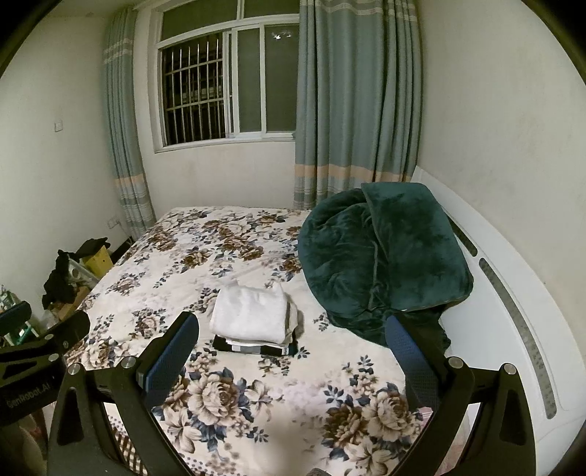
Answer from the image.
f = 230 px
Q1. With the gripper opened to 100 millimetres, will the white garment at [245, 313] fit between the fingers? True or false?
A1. false

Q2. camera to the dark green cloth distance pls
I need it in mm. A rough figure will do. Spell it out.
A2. eight hundred eighty-four millimetres

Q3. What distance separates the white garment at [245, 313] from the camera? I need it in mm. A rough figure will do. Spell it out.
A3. six hundred ninety-two millimetres

